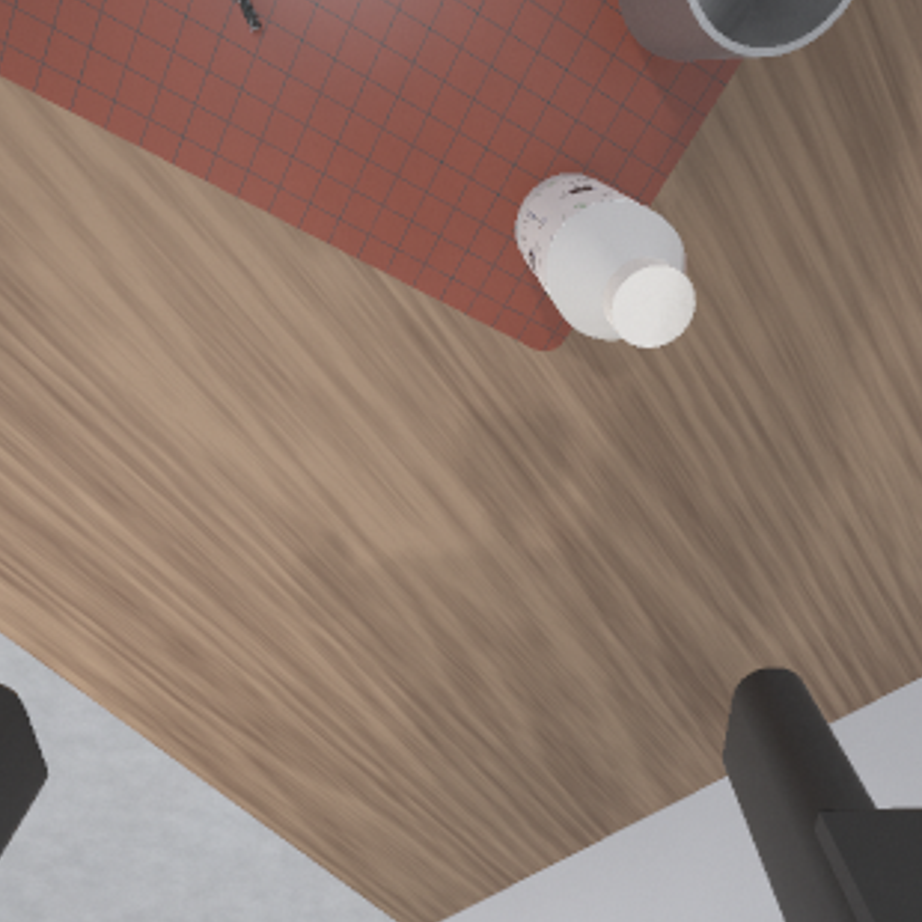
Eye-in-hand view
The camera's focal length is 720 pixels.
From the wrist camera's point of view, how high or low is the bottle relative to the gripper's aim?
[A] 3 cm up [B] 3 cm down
A
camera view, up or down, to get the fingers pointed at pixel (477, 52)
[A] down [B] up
B
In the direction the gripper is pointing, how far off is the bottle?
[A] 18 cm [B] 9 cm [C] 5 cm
A
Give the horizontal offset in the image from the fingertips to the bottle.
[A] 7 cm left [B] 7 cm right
B
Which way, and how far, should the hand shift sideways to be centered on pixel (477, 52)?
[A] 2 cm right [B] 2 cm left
A
